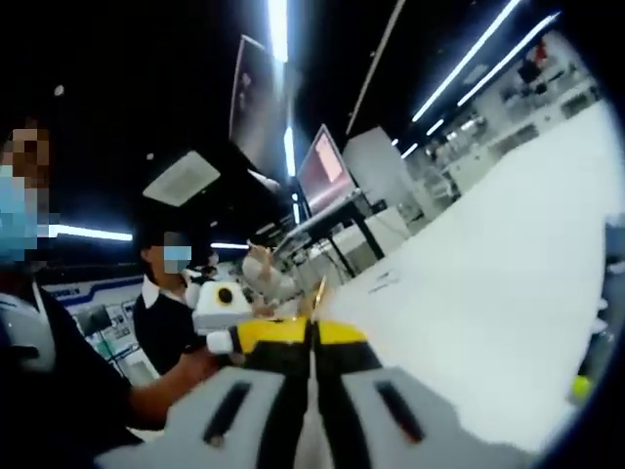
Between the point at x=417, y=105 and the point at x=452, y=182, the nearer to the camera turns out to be the point at x=452, y=182.
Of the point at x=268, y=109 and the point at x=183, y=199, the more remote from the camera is the point at x=183, y=199.
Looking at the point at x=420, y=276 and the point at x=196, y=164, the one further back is the point at x=196, y=164.
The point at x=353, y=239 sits 6.4 feet from the camera.
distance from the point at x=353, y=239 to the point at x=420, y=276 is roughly 5.6 feet
